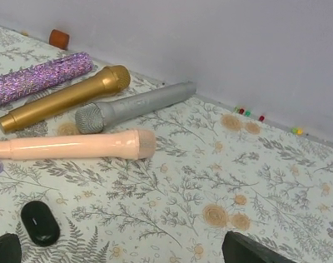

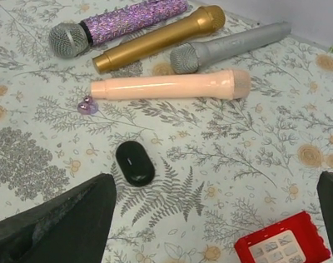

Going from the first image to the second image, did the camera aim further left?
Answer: yes
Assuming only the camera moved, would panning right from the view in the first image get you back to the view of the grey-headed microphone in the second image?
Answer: no
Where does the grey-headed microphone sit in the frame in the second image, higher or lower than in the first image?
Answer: higher
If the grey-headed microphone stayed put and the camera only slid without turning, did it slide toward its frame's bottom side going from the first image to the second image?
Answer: yes
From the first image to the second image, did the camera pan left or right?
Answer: left
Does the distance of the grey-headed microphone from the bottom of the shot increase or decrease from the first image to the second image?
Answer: increase
